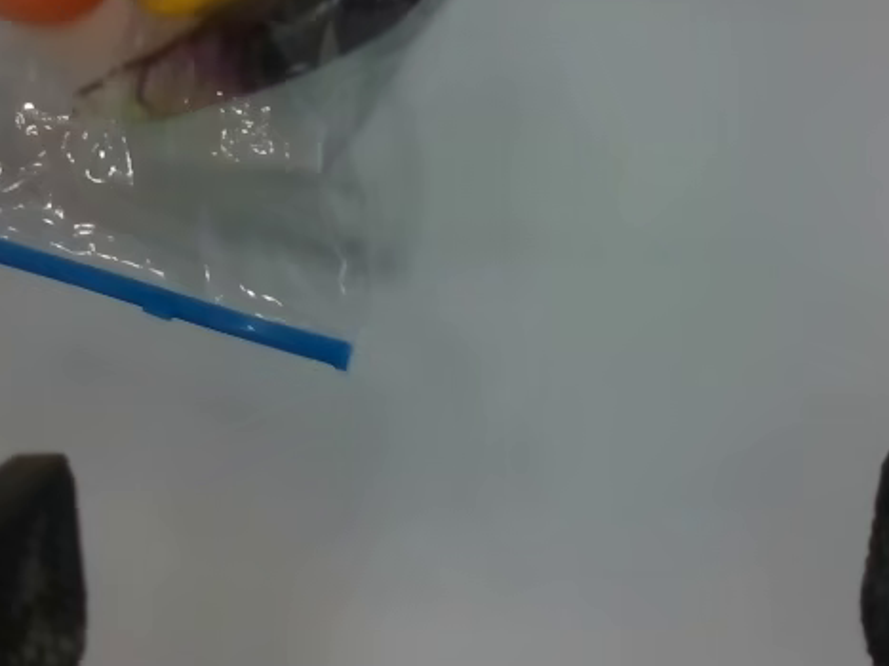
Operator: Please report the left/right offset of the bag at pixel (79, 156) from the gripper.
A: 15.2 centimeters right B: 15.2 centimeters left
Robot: B
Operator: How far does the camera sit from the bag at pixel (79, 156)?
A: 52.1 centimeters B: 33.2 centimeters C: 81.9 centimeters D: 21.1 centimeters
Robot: A
